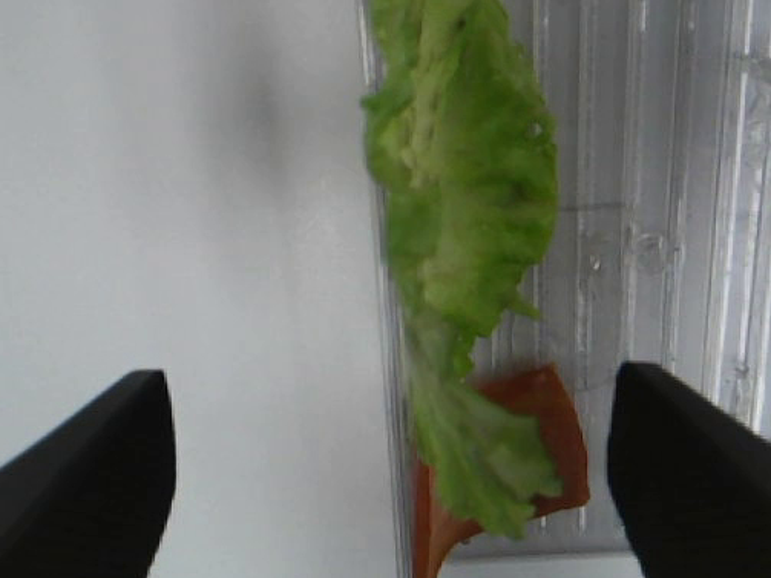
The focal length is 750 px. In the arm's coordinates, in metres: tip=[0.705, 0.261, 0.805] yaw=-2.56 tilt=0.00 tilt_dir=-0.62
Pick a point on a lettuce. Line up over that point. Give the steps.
Lettuce: at (462, 193)
Where the gripper would land: (385, 241)
Error right in the picture ≈ 0.018 m
Error up in the picture ≈ 0.016 m
Picture right, in the arm's axes = (cos(yaw), sin(yaw)) = (cos(-2.56), sin(-2.56)) = (-0.836, -0.549)
Picture up, in the arm's axes = (-sin(yaw), cos(yaw)) = (0.549, -0.836)
Move = error right × picture right + error up × picture up = 0.018 × (-0.836, -0.549) + 0.016 × (0.549, -0.836) = (-0.006, -0.023) m
Target = tip + move = (0.705, 0.261) + (-0.006, -0.023) = (0.699, 0.238) m
Distance to move = √((-0.006)² + (-0.023)²) = 0.024 m
Lined up already (within 0.02 m)? 0.024 ≥ 0.02, so no
